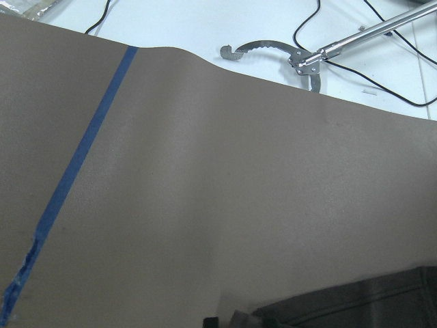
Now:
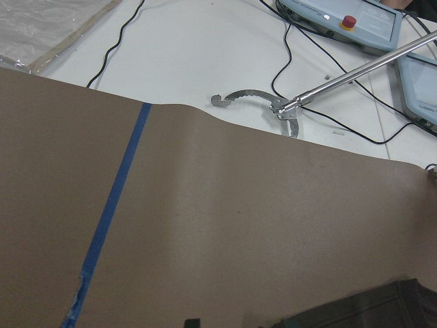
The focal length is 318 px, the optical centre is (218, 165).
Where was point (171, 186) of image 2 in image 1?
[150, 140]
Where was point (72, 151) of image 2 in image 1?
[40, 98]
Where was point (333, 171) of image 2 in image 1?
[353, 130]
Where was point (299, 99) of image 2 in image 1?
[324, 51]
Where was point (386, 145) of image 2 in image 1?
[427, 107]
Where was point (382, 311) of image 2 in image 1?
[398, 301]
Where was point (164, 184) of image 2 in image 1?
[142, 138]
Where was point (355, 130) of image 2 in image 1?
[391, 89]
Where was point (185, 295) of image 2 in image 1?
[152, 266]
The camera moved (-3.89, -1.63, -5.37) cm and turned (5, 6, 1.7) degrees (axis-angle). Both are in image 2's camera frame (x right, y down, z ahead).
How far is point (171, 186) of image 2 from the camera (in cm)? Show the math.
Same point in image 1: (150, 140)
Lens distortion: small
With the camera's turn undone = (150, 140) rotated by (-5, -6, -1.7) degrees = (114, 170)
Shift in x = 114 − 171 = -57 px
Pixels from centre = 114 − 218 = -104 px
Depth = (focal length × move right − pixels from centre × move ahead) / shift = (318 × (-3.89) − (-104) × (-5.37)) / (-57) = (-1237.02 − 558.48) / (-57) = -1795.5 / (-57) = 31.5 cm
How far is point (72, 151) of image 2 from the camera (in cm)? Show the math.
Same point in image 1: (40, 98)
Lens distortion: small
With the camera's turn undone = (40, 98) rotated by (-5, -6, -1.7) degrees = (-5, 129)
Shift in x = -5 − 72 = -77 px
Pixels from centre = -5 − 218 = -223 px
Depth = (focal length × move right − pixels from centre × move ahead) / shift = (318 × (-3.89) − (-223) × (-5.37)) / (-77) = (-1237.02 − 1197.51) / (-77) = -2434.53 / (-77) = 31.6 cm
